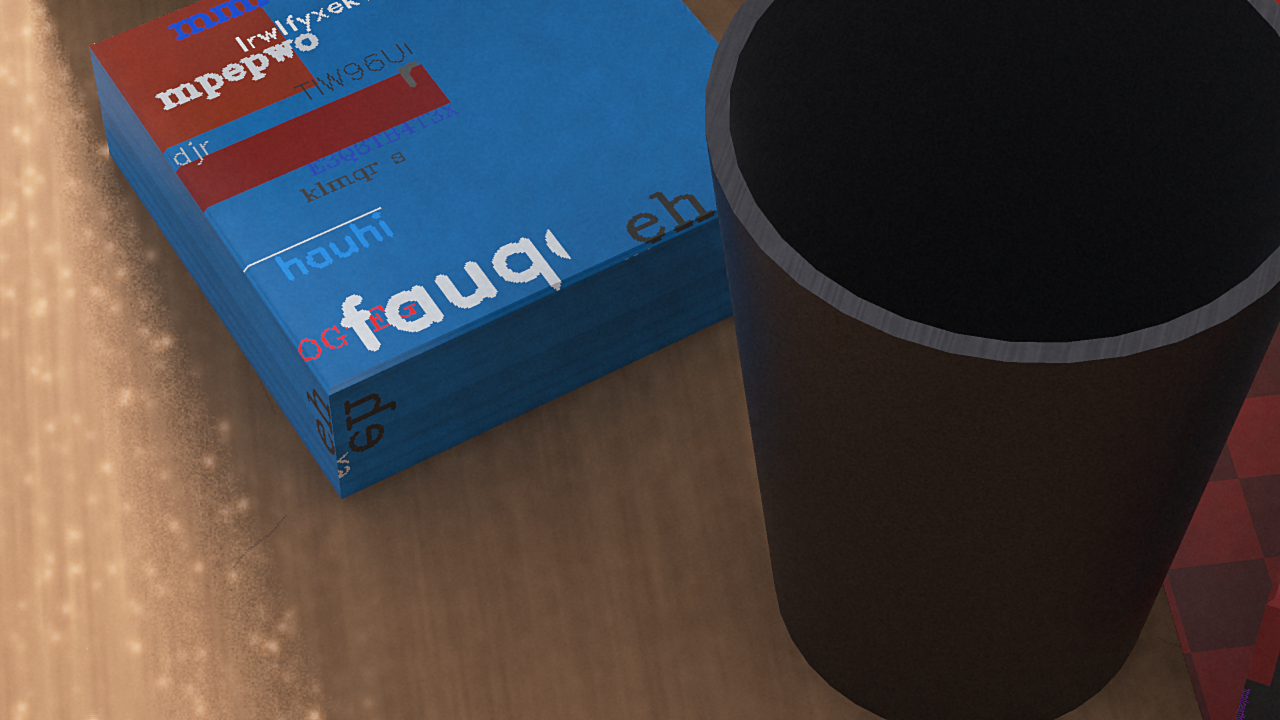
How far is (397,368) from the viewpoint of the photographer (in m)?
0.464

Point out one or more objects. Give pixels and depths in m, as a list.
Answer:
- cup (1003, 224): 0.454 m

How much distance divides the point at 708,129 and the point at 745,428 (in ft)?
0.338

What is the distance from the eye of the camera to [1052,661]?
438 mm

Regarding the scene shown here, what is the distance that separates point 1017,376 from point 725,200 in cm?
4.2

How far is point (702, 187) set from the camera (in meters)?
0.483

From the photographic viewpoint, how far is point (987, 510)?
40.0 centimetres

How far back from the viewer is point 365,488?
1.579 feet

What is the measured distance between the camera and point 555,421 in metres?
0.489

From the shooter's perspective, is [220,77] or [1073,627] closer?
[1073,627]

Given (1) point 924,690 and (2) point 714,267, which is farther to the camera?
(2) point 714,267

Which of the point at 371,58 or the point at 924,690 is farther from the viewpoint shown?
the point at 371,58

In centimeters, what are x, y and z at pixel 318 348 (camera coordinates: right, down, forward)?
(-4.6, -0.2, 46.4)

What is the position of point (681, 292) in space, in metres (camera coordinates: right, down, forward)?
(0.006, -0.010, 0.489)

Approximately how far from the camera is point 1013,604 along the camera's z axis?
0.421 meters

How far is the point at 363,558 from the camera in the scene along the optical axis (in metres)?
0.473

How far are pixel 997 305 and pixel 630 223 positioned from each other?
0.056 meters
